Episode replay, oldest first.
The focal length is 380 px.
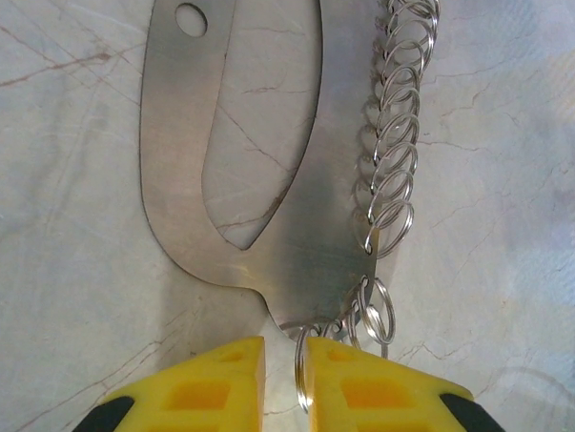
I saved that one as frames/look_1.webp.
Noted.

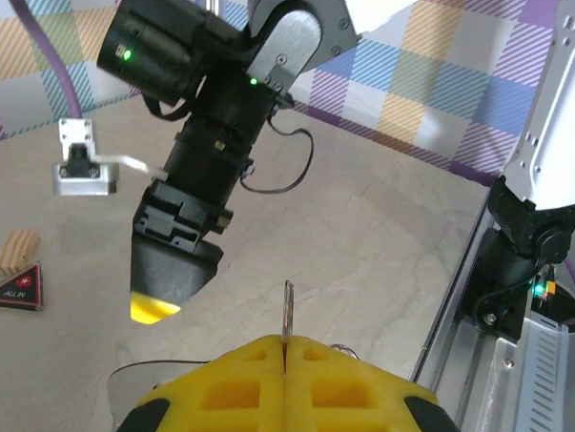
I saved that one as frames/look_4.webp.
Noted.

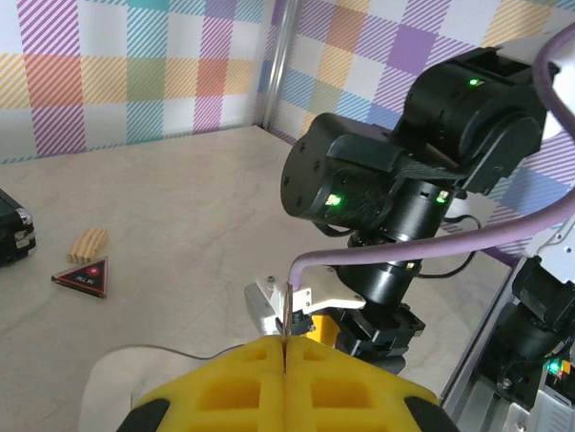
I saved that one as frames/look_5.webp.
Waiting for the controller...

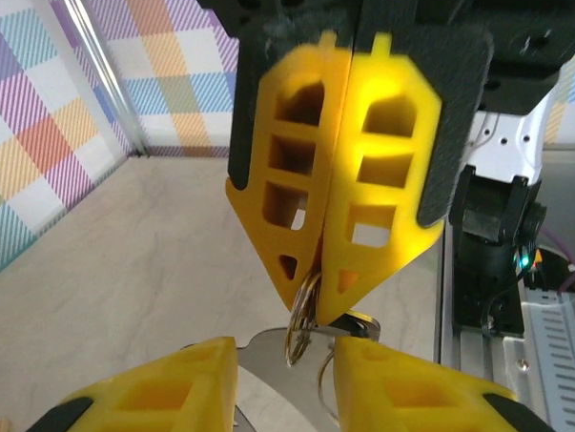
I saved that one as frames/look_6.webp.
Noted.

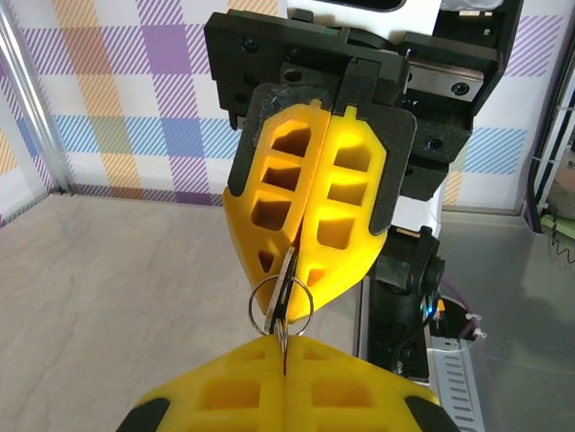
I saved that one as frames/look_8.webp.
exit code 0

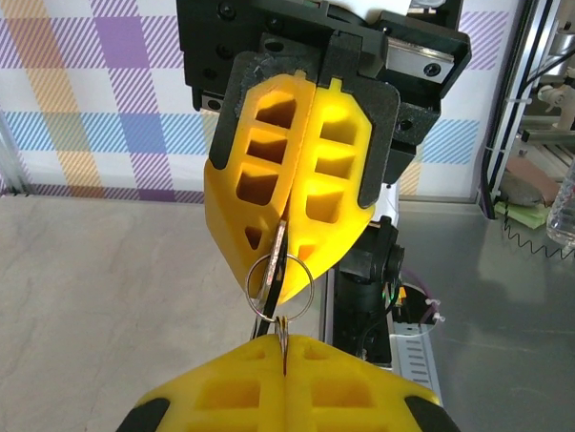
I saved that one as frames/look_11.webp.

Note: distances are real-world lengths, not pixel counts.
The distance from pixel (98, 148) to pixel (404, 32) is 32 inches.
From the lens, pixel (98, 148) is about 32 inches away.
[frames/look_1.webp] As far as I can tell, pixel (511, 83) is 9 inches from the camera.
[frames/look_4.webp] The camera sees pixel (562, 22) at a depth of 12 inches.
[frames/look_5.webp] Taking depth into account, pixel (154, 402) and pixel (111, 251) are 19 inches apart.
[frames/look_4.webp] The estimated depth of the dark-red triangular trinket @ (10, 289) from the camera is 15 inches.
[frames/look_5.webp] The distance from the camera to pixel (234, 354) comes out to 3 inches.
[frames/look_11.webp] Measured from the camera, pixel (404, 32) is 5 inches away.
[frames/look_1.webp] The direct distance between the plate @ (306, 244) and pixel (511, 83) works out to 7 inches.
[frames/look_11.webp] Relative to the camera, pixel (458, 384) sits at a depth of 17 inches.
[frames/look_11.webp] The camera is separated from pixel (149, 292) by 22 inches.
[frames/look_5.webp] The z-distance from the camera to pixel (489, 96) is 9 inches.
